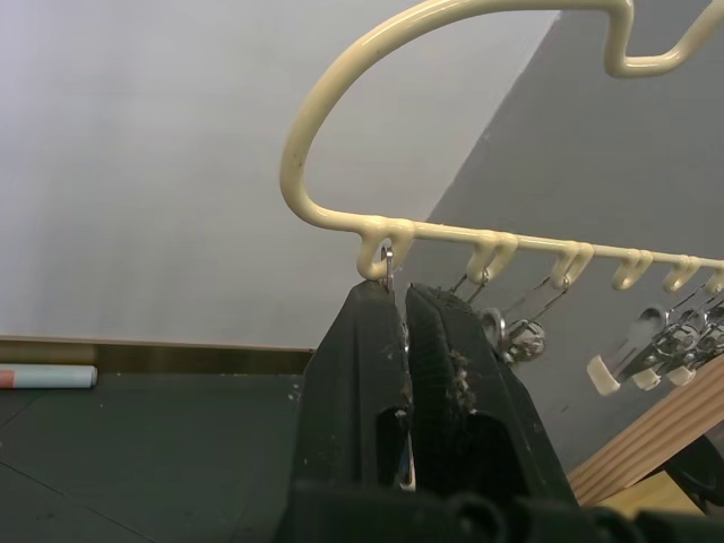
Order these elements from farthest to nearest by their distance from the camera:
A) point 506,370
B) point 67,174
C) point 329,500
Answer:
point 67,174, point 506,370, point 329,500

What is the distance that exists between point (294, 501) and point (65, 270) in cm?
89.3

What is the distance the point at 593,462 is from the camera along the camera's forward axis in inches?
21.26

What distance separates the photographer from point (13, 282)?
0.749 meters

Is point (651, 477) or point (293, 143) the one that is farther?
point (651, 477)

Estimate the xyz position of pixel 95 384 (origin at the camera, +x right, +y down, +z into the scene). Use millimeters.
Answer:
(-593, 254, 970)

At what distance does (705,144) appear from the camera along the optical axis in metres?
0.637

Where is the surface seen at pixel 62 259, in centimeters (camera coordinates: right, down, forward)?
(-52.2, -1.8, 76.1)

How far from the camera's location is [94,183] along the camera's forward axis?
70.6 centimetres

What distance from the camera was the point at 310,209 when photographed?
99mm

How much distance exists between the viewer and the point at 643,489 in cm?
42.9

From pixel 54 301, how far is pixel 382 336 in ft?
3.027

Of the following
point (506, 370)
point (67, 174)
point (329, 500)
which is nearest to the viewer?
point (329, 500)

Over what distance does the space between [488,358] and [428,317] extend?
0.55 inches

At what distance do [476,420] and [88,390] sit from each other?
111.1 cm

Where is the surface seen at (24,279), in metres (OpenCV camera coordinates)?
(-0.586, 0.018, 0.754)

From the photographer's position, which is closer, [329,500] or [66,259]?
[329,500]

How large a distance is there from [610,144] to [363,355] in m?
0.834

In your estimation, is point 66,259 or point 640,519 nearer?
point 640,519

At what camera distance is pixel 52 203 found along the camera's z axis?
698 mm

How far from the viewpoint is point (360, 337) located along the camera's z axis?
0.073m

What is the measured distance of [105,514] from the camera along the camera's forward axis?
2.610ft

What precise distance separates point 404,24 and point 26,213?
0.818 metres
